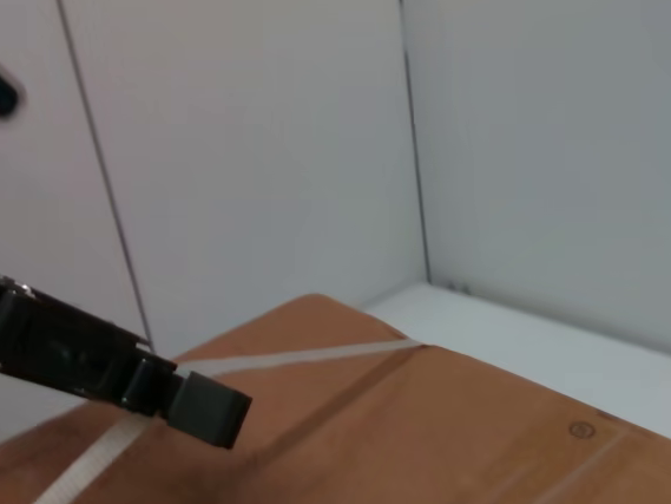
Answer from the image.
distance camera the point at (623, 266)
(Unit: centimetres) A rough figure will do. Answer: 71
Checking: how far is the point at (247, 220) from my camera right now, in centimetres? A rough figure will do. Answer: 73
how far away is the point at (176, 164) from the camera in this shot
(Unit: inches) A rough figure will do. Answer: 26
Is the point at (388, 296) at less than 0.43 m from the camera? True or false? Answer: false
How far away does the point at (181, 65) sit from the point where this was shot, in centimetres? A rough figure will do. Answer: 64
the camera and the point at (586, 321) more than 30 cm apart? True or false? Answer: true
